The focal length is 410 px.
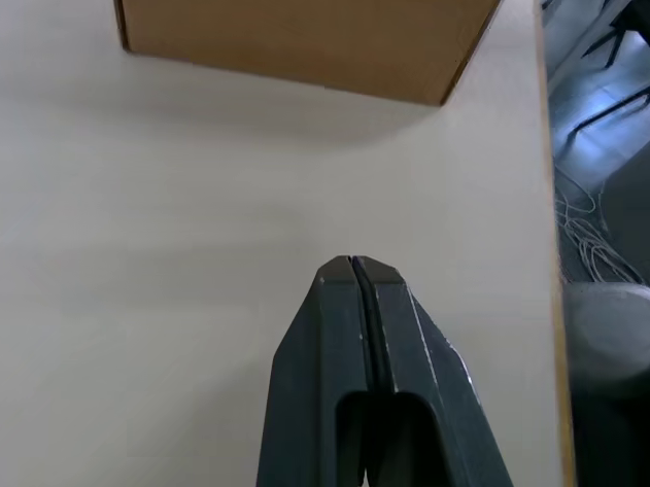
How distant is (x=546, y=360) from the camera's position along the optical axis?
131 mm

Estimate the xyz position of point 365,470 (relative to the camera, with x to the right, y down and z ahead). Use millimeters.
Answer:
(7, 38, 67)

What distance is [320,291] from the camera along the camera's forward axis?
0.072m

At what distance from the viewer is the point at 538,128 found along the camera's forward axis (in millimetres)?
204

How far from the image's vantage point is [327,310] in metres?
0.067

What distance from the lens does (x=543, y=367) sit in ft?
0.423

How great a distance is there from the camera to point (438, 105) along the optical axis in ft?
0.631

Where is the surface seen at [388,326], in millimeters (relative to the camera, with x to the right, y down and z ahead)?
(10, 13, 65)

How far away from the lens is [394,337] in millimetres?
63

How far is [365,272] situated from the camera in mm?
78

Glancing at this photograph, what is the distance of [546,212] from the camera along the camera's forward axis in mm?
172
